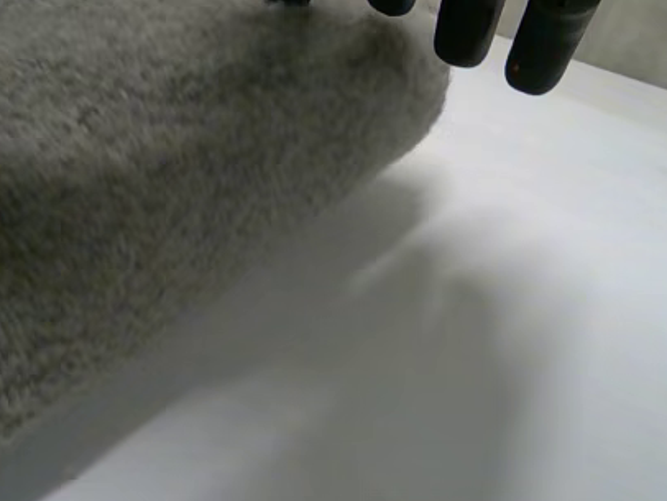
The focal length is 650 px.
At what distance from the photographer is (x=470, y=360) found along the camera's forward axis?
25.1 cm

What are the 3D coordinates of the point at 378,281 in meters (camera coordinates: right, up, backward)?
(0.018, -0.013, -0.276)

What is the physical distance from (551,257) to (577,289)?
22 mm

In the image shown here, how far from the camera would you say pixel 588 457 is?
22.7cm

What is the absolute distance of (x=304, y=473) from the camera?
19.5cm

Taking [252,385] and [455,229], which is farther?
[455,229]

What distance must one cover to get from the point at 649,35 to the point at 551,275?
379 mm

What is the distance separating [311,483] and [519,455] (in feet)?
0.239

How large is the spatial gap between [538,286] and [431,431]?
0.108m

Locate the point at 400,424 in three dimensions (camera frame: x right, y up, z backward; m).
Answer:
(0.022, -0.058, -0.219)

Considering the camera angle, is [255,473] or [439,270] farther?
[439,270]

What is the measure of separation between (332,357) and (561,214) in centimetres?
17.7

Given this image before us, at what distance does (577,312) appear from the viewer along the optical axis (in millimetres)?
290

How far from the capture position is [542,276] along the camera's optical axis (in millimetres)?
306

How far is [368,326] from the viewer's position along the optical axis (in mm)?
253

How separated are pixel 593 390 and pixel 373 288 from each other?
3.56 inches

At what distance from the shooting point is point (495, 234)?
324 mm

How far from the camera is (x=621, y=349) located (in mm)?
278

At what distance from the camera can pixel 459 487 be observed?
205 mm

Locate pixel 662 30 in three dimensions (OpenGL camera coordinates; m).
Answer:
(0.279, 0.188, -0.575)
